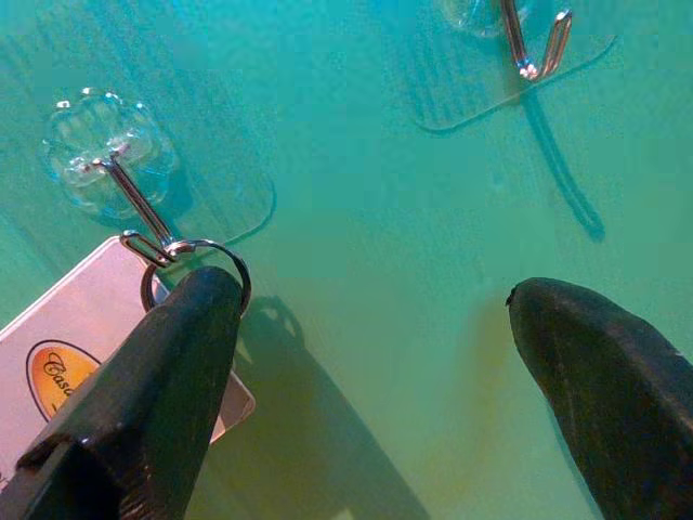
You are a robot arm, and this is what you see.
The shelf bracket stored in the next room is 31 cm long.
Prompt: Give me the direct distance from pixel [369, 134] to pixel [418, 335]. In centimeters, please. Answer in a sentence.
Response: The straight-line distance between pixel [369, 134] and pixel [418, 335] is 5.6 cm.

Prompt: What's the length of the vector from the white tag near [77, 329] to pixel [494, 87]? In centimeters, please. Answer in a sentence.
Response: The white tag near [77, 329] and pixel [494, 87] are 11.5 cm apart.

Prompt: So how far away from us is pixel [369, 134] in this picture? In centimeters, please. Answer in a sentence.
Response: The estimated depth of pixel [369, 134] from the camera is 10.9 cm.

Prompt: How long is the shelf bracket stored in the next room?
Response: The shelf bracket is 31 cm long.

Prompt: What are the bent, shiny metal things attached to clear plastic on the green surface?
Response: Adhesive wall hooks

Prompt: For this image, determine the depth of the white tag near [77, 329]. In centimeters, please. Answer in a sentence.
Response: Measured from the camera, the white tag near [77, 329] is 10.0 cm away.

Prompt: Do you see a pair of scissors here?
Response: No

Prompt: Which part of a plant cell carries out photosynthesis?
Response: The chloroplast

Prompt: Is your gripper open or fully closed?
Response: Open

